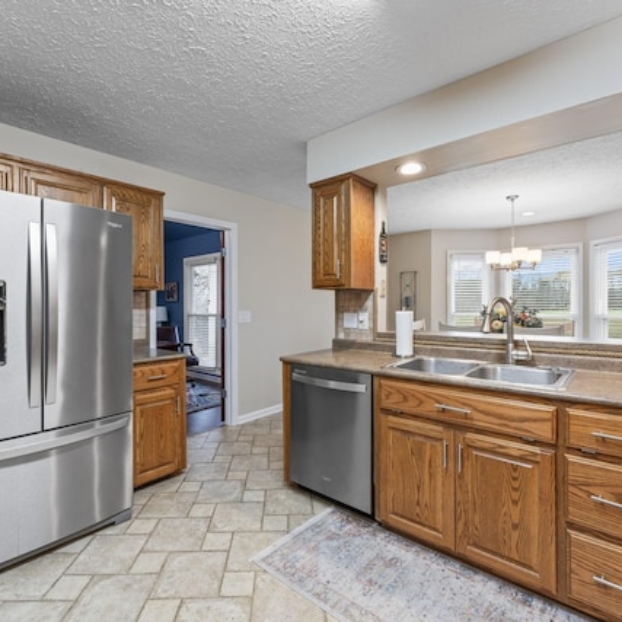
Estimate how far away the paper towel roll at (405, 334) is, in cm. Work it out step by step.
Edge pixels: (404, 309), (404, 358)
Actual size ~ 33.0 cm
Size in pixels = 358 - 309 = 49 px
Focal length ~ 380 px
Distance = focal length * actual size / size in pixels = 380 * 33.0 / 49 = 255.9 cm
